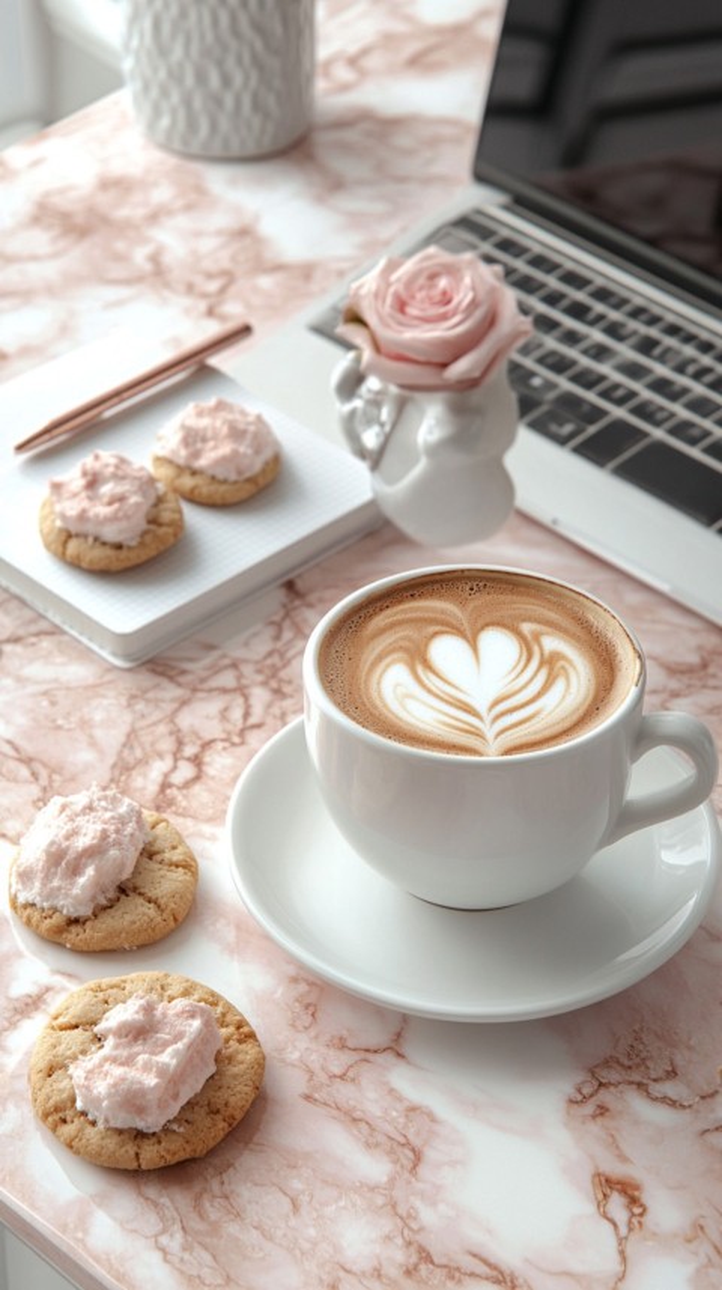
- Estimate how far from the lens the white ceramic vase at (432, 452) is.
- 0.894 m.
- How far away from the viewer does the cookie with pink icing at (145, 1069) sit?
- Estimated at 0.719 m.
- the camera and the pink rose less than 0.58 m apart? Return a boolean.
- False
